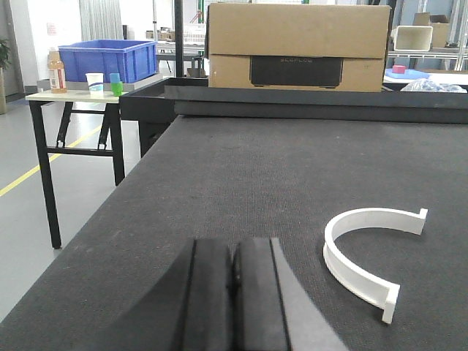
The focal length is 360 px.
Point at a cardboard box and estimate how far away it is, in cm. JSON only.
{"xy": [265, 45], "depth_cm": 93.0}
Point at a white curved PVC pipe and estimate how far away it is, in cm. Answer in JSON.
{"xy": [371, 288], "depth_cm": 31.8}
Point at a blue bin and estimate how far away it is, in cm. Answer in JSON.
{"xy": [129, 58], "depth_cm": 150.7}
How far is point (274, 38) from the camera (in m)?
0.924
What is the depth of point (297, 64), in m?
0.942
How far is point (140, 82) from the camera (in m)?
1.595
